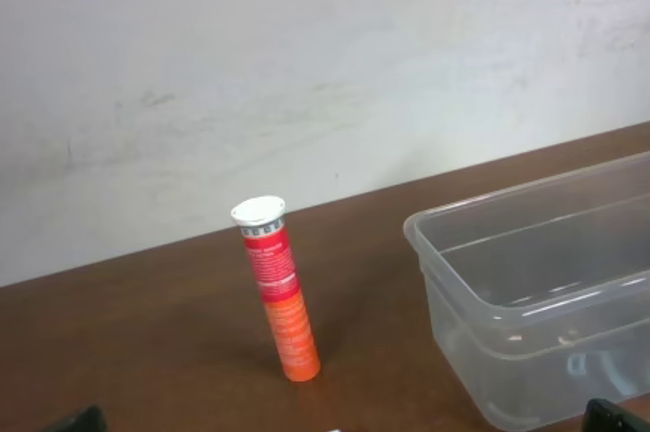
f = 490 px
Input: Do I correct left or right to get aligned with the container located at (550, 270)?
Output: right
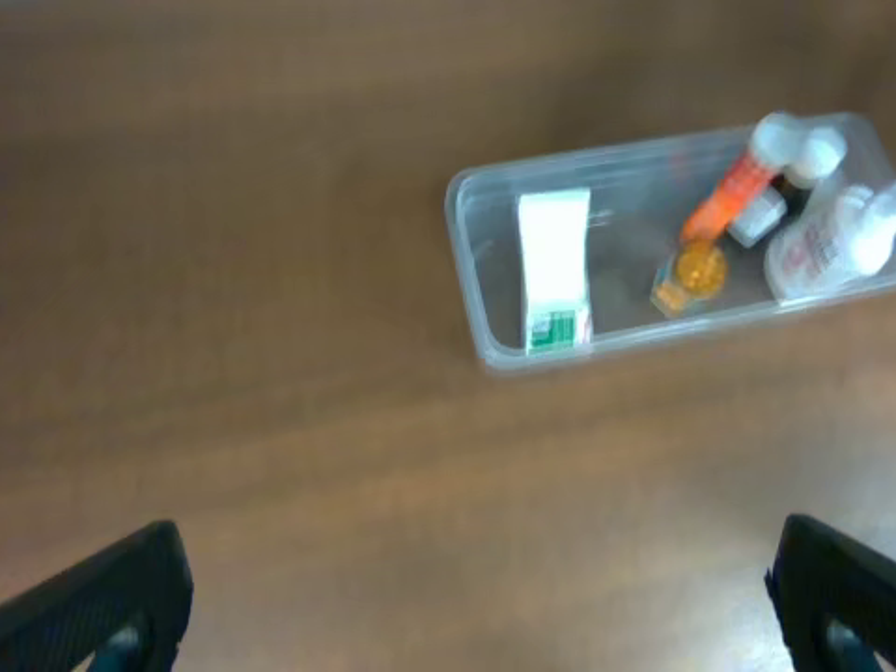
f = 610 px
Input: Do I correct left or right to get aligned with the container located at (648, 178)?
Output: right
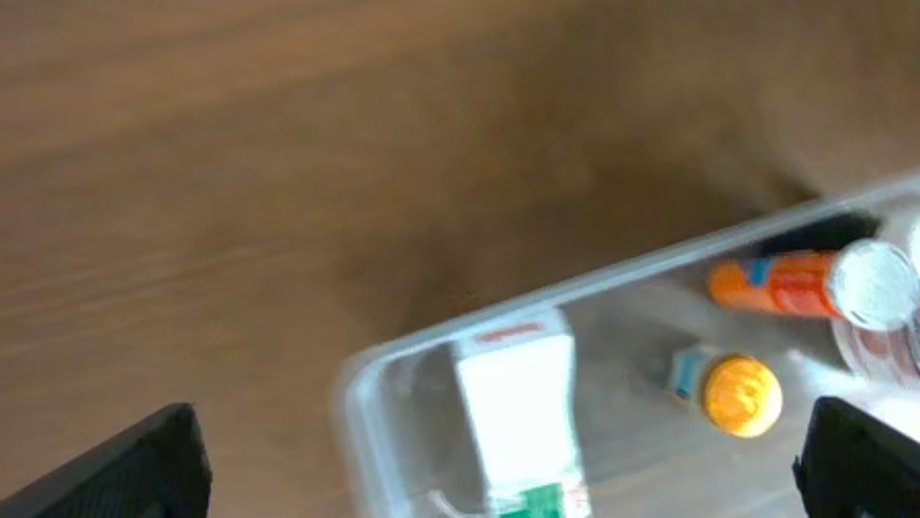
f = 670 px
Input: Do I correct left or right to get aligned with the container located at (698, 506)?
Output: right
